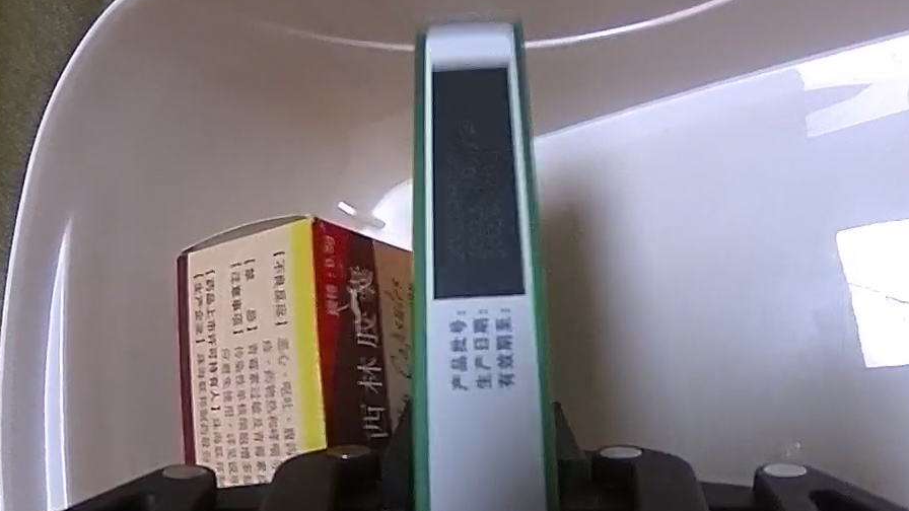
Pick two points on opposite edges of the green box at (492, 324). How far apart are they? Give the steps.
True span ≈ 1.6 cm
Edges: (414, 326), (544, 323)
Span in the image = sqrt((544 - 414)^2 + (326 - 323)^2) = 130 px
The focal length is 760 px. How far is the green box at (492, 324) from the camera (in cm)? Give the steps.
Distance from the camera = focal length * true span / span in the image = 760 * 1.6 / 130 = 9.4 cm
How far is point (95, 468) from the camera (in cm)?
14.8
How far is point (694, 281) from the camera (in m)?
0.18
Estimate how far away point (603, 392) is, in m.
0.19
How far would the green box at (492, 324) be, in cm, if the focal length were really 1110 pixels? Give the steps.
Distance from the camera = focal length * true span / span in the image = 1110 * 1.6 / 130 = 13.7 cm
